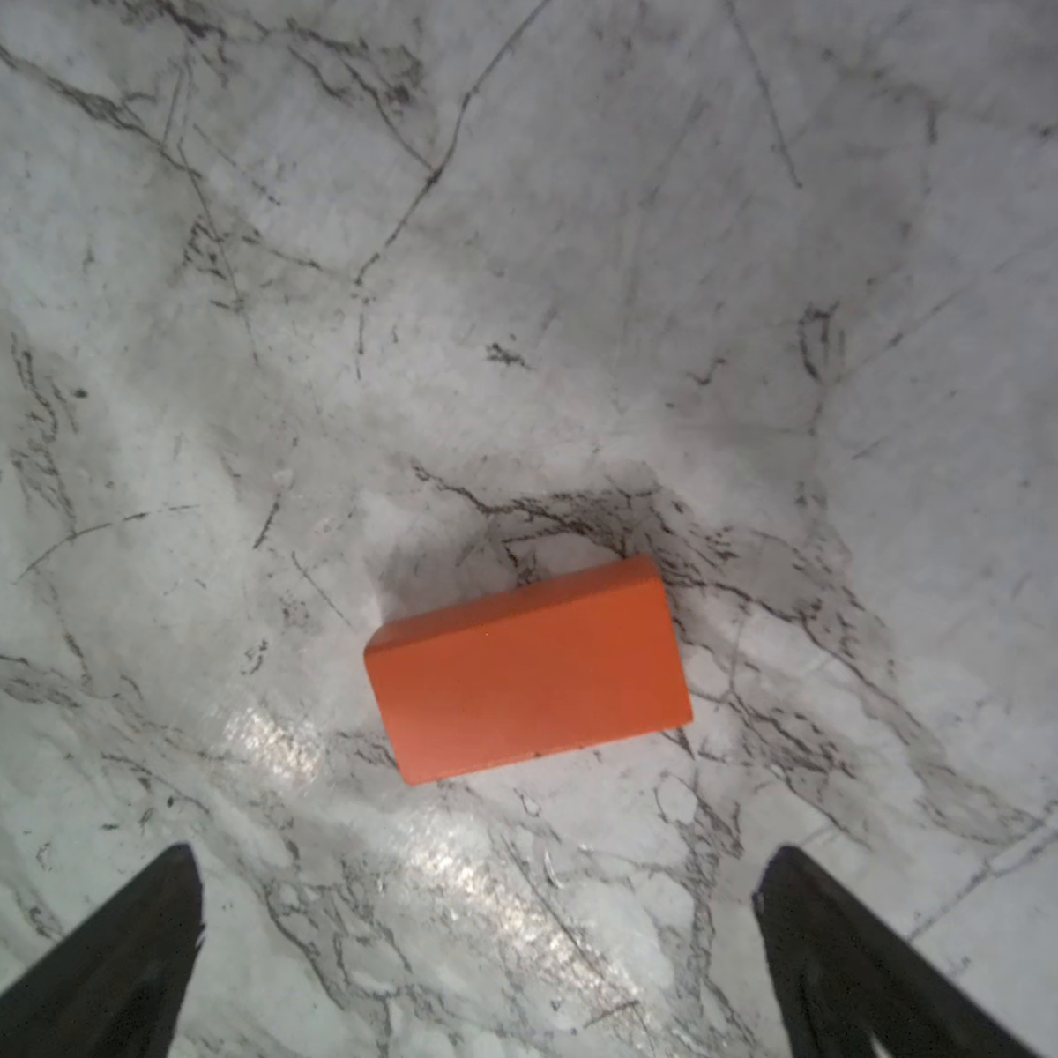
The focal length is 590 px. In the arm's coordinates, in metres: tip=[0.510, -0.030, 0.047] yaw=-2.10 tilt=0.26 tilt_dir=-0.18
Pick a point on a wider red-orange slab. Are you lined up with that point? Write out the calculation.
Wider red-orange slab: at (537, 670)
Spot straight below the gripper: (484, 775)
Offset right in the picture ≈ 0.010 m
Offset up in the picture ≈ 0.022 m
Picture right, in the arm's axes = (cos(yaw), sin(yaw)) = (cos(-2.10), sin(-2.10)) = (-0.505, -0.863)
Picture up, in the arm's axes = (-sin(yaw), cos(yaw)) = (0.863, -0.505)
Move = offset right · picture right + offset up · picture up = 0.010 · (-0.505, -0.863) + 0.022 · (0.863, -0.505) = (0.014, -0.020) m
Goal = tip + move = (0.510, -0.030) + (0.014, -0.020) = (0.524, -0.050) m
Distance to move = √(0.014² + (-0.020)²) = 0.024 m
Lined up (within 0.02 m)? 0.024 ≥ 0.02, so no
